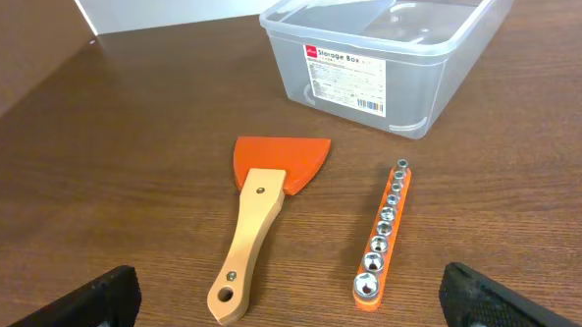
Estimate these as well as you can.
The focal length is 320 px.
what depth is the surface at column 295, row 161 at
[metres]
Depth: 0.295 m.

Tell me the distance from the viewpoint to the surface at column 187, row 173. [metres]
I'd estimate 0.323 m.

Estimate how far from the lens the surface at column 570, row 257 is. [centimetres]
I'd estimate 20.2 cm.

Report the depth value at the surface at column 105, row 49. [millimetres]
Around 597 mm.

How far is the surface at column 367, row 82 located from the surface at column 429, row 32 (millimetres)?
I get 219 mm.

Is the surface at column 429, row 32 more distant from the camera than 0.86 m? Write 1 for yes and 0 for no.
0

